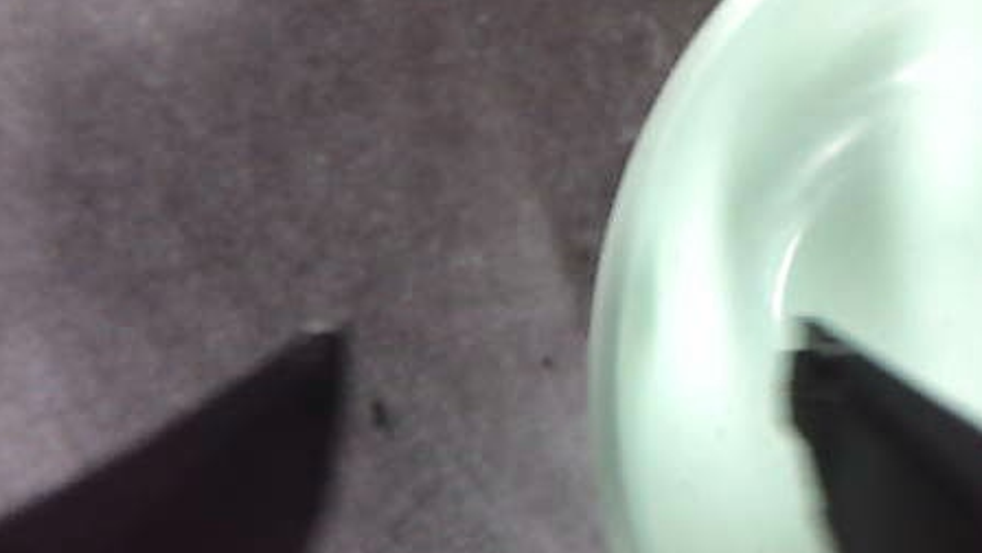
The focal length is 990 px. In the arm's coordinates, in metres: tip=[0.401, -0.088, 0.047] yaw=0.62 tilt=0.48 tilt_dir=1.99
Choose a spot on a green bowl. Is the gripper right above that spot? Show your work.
Green bowl: pixel (954, 134)
Spot straight below the gripper: (567, 354)
Gap right in the picture ≈ 0.072 m
Gap up in the picture ≈ 0.034 m
Picture right, in the arm's axes = (cos(yaw), sin(yaw)) = (cos(0.62), sin(0.62)) = (0.814, 0.581)
Picture up, in the arm's axes = (-sin(yaw), cos(yaw)) = (-0.581, 0.814)
Move = gap right × picture right + gap up × picture up = 0.072 × (0.814, 0.581) + 0.034 × (-0.581, 0.814) = (0.039, 0.070) m
Target = tip + move = (0.401, -0.088) + (0.039, 0.070) = (0.440, -0.018) m
Length of the move = √(0.039² + 0.070²) = 0.080 m
Lined up (within 0.02 m)? 0.080 ≥ 0.02, so no
